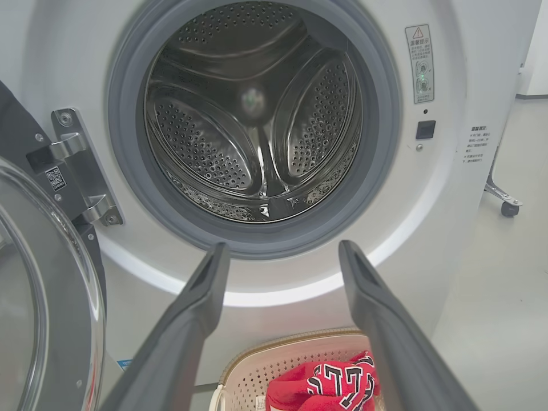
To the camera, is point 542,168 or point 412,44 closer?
point 412,44

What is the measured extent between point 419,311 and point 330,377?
0.21 m

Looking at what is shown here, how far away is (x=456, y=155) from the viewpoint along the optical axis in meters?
0.32

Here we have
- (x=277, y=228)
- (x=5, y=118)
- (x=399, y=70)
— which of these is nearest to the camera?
(x=5, y=118)

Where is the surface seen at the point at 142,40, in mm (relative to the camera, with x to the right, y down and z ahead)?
(-115, -145, 242)

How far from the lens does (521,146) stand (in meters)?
1.38

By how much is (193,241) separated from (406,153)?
0.932ft

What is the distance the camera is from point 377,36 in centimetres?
25.8

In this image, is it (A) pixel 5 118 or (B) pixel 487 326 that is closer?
(A) pixel 5 118

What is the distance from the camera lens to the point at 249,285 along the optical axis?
41.4cm

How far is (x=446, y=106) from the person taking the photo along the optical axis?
300 mm

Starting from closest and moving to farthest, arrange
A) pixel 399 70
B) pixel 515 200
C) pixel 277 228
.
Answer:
pixel 399 70
pixel 277 228
pixel 515 200

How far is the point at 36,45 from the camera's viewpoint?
22.8 cm

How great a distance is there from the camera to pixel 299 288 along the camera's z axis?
16.54 inches

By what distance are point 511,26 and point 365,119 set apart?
16.1cm

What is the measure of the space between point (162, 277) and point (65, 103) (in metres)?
0.23

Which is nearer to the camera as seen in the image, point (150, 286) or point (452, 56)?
point (452, 56)

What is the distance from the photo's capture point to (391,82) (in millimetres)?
282

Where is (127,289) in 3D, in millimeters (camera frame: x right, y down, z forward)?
(-191, 110, 371)

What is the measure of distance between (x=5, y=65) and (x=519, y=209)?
49.93 inches

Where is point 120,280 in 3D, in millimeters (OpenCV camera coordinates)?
(-195, 96, 361)

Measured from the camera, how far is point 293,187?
38.8cm

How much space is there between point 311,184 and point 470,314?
0.53 m
